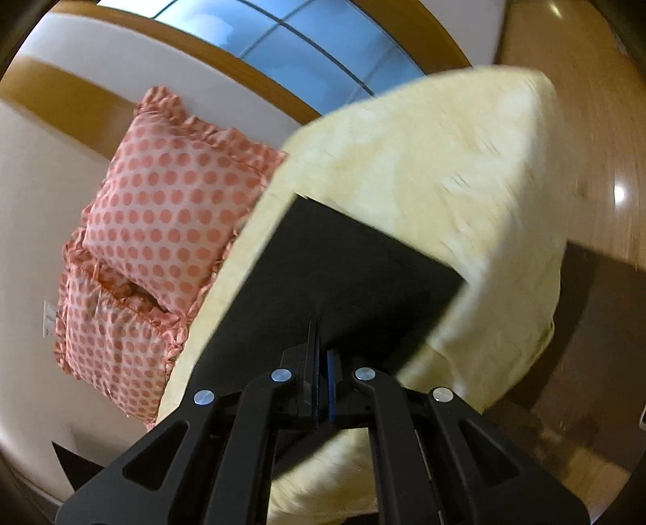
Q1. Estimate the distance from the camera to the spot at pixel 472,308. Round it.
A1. 9 cm

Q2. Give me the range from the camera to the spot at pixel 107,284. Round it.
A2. 46 cm

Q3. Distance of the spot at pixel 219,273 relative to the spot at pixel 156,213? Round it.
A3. 18 cm

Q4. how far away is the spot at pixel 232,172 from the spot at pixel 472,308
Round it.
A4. 47 cm

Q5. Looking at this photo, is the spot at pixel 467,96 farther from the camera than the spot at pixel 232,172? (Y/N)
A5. N

